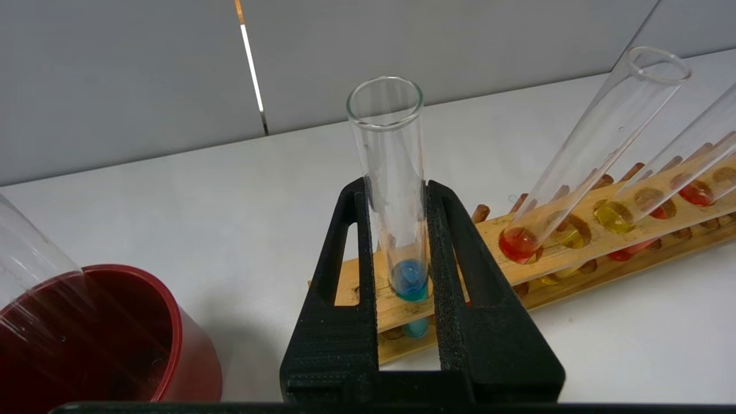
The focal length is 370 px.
**Question:** Camera-to-point at (198, 284) range?
**Answer:** 26 cm.

**Question:** Estimate the distance between the camera and the dark red cup near (114, 334).
**Answer:** 19 cm.

